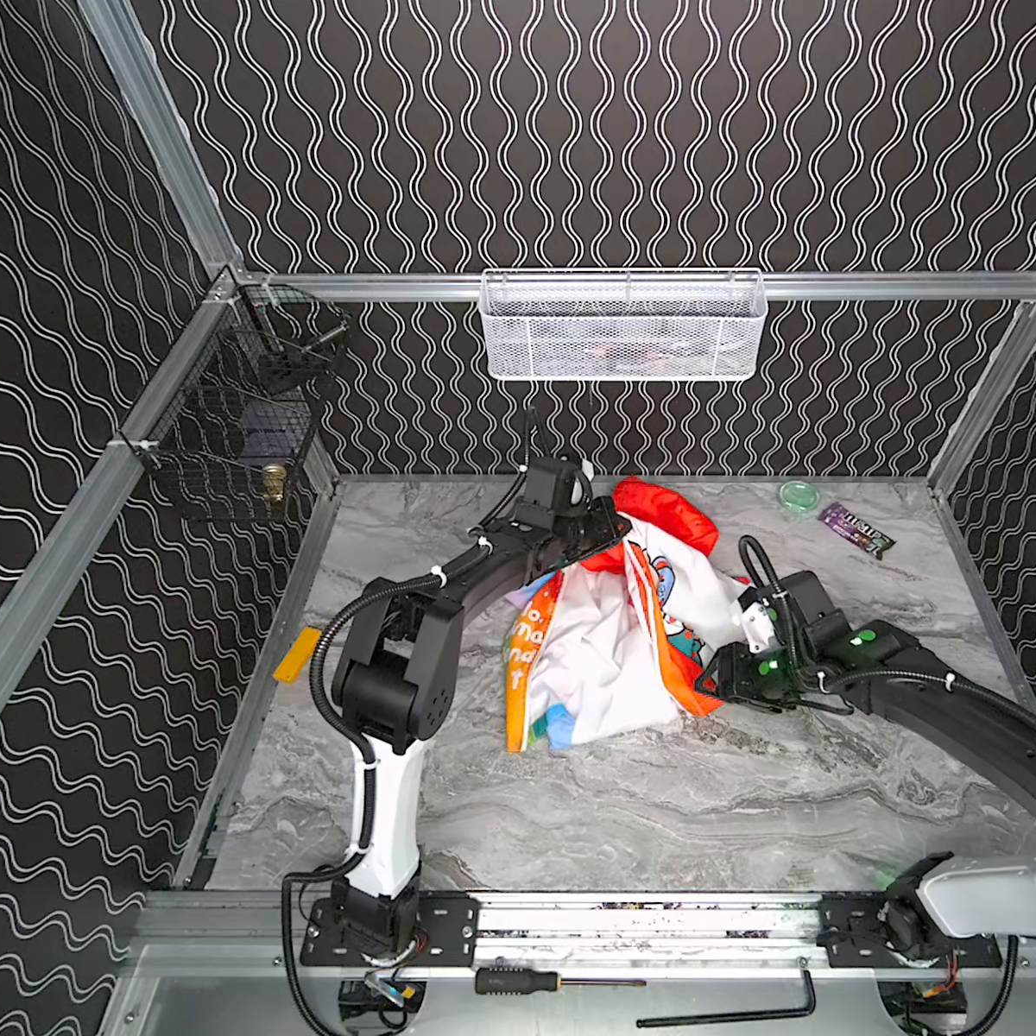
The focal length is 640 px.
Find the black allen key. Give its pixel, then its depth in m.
(809, 979), 0.722 m
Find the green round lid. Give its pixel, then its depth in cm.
(802, 500), 118.0 cm
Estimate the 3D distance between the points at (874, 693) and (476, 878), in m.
0.534
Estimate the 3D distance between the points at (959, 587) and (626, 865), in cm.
70.7
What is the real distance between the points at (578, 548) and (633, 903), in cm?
44.5
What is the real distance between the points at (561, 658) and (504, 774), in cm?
18.0
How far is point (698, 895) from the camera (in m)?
0.784
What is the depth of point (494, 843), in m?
0.824
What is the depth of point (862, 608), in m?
1.050
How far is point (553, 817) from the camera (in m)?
0.846
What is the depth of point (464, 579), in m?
0.628
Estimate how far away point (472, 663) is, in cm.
97.9
